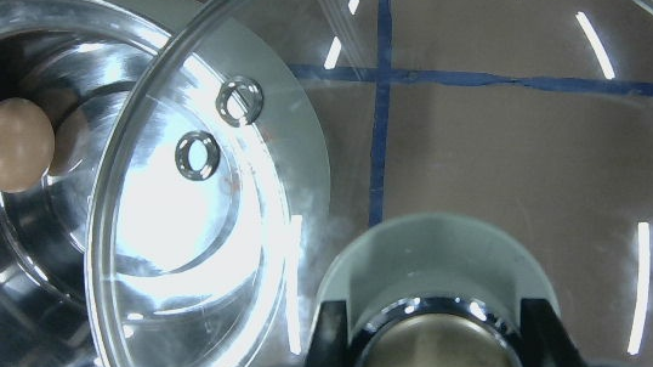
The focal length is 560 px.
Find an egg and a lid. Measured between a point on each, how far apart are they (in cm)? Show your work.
Egg: pixel (26, 126), depth ≈ 33.9 cm
Lid: pixel (494, 73), depth ≈ 39.0 cm
Difference in the image plane ≈ 29.5 cm
Depth difference = 39.0 - 33.9 = 5.1 cm
Distance = sqrt(difference in the image plane^2 + depth difference^2) = sqrt(29.5^2 + 5.1^2) = 29.9 cm
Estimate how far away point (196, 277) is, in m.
0.360
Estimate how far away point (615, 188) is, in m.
0.401
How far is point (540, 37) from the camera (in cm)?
38.5
